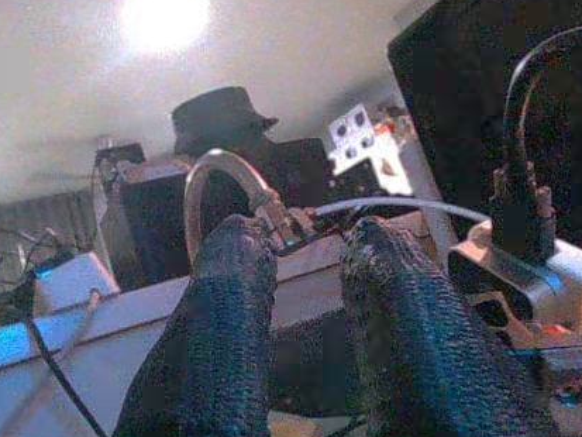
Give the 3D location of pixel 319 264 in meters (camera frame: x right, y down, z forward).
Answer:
(0.033, 0.057, 0.709)

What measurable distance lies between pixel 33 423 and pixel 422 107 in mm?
573

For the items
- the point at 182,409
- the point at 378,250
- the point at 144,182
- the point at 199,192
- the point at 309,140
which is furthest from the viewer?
the point at 309,140

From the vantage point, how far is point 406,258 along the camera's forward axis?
0.081m

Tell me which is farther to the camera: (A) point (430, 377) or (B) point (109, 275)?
(B) point (109, 275)

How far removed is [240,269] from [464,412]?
3.4 centimetres

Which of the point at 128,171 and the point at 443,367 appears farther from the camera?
the point at 128,171

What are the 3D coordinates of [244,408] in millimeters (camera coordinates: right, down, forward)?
(-5, 20, 61)

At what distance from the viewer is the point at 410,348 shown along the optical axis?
0.218 ft

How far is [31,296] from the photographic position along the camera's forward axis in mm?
525

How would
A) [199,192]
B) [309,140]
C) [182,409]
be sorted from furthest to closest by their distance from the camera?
[309,140] → [199,192] → [182,409]

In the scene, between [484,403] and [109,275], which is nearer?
[484,403]

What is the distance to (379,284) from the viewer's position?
0.078 meters

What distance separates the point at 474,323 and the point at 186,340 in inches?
1.35

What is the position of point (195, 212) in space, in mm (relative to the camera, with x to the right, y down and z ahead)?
(-96, -6, 562)

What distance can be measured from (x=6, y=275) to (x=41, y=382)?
0.359 feet

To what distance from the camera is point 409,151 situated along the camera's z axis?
0.764 m

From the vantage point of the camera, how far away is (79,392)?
53.6 cm

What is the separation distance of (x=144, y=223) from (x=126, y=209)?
2.9 cm

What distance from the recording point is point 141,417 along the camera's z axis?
2.40 inches

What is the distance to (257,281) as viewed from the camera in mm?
80

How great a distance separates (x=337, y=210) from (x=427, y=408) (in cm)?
42.8

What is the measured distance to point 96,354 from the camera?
0.553 metres
